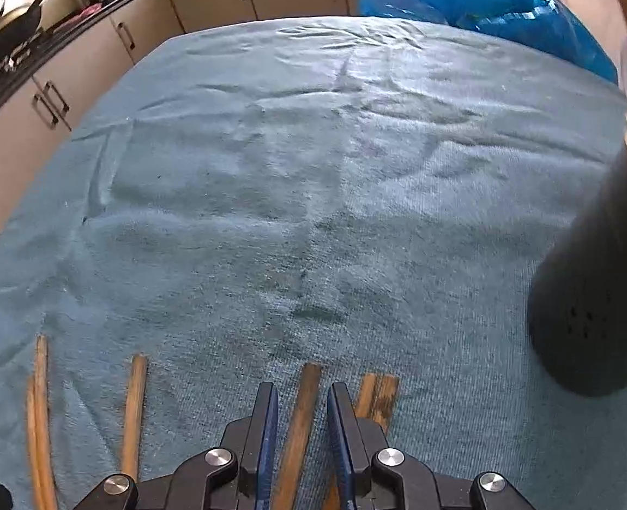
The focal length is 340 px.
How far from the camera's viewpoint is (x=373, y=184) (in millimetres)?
176

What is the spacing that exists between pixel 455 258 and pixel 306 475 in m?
0.115

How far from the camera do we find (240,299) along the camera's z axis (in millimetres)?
148

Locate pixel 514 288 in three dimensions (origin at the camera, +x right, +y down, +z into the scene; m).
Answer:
(0.095, 0.012, 0.136)

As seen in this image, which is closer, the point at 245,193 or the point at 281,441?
the point at 281,441

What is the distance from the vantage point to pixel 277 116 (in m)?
0.221

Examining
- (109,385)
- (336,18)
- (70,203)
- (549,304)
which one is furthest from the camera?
(336,18)

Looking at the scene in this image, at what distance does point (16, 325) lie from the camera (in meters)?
0.159

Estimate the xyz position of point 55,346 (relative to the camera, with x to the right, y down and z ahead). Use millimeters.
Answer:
(-150, 47, 146)

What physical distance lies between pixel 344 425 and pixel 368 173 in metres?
0.134

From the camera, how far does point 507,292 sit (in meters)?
0.136

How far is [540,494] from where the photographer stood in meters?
0.086

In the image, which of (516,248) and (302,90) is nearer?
(516,248)

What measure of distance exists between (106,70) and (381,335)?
125.2 cm

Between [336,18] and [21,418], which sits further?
[336,18]

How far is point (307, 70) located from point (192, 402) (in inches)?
10.20

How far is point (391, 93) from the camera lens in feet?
0.733

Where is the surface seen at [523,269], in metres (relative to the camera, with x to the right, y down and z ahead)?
(0.102, 0.003, 0.141)

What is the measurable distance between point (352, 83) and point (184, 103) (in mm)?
141

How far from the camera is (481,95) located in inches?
8.58

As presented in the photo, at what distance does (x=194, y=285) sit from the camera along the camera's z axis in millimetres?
155

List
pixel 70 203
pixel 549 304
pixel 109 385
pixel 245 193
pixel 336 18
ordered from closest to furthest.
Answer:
pixel 549 304 < pixel 109 385 < pixel 245 193 < pixel 70 203 < pixel 336 18

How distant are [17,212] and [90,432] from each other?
0.797ft
